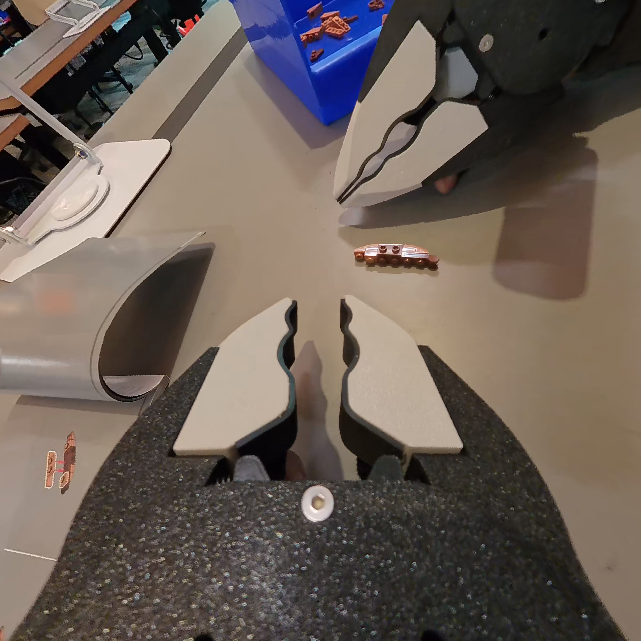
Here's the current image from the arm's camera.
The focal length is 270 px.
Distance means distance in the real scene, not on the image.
distance from the spot at pixel 605,197 to the spot at pixel 122,362 is roughly 34.1 centimetres
The distance between the lens and the spot at pixel 250,258 is 21.6 centimetres.
A string stretched from the spot at pixel 508,172 to the spot at pixel 250,258 would measure 19.6 centimetres.
The spot at pixel 122,362 has a depth from the camera of 20.5 centimetres.
Measured from the camera, the closer of the spot at pixel 605,197 and the spot at pixel 222,49 is the spot at pixel 605,197.
A string stretched from the spot at pixel 19,298 to the spot at pixel 222,49 would measure 48.3 centimetres.
